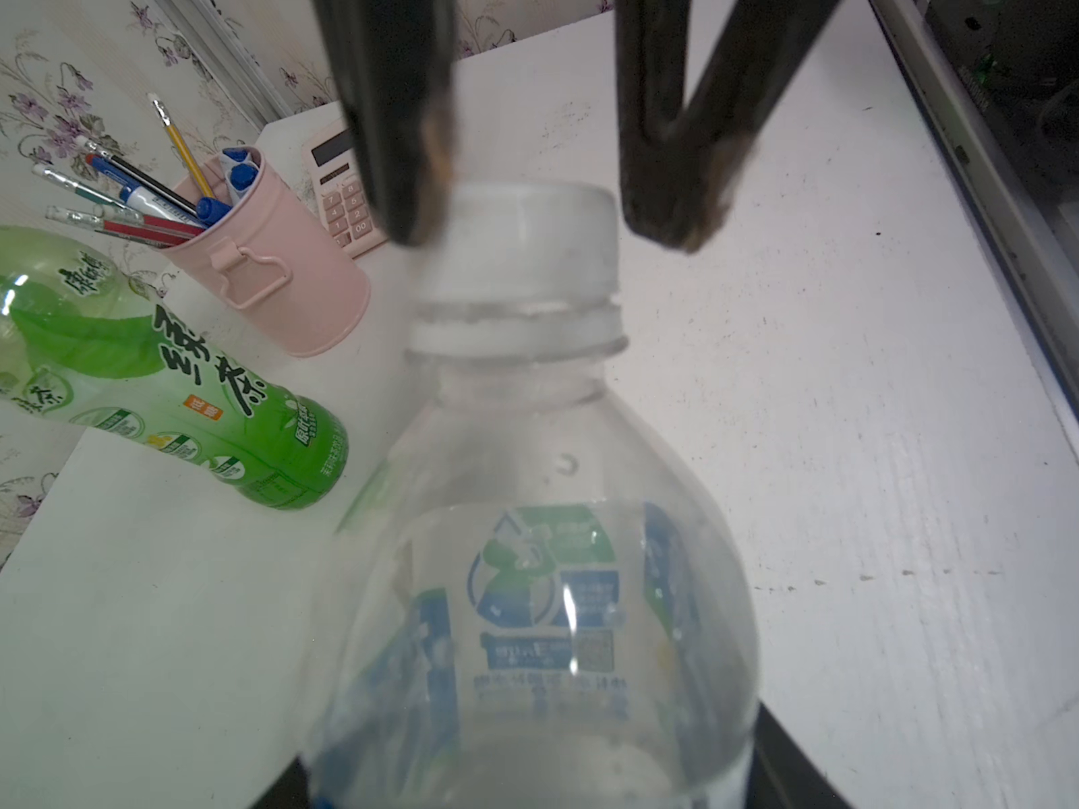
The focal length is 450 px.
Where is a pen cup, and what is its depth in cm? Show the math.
Position in the image: (265, 259)
Edges: (238, 311), (317, 220)
Apparent size = sqrt((317 - 238)^2 + (311 - 220)^2) = 121 px
True size: about 8.2 cm
Distance from the camera = focal length * true size / apparent size = 450 * 8.2 / 121 = 30.5 cm
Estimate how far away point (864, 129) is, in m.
0.312
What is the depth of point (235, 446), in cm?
24.4
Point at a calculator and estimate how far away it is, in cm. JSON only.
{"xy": [328, 150], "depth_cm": 46.7}
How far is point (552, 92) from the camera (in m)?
0.448
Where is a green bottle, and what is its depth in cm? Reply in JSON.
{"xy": [36, 324], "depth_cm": 16.7}
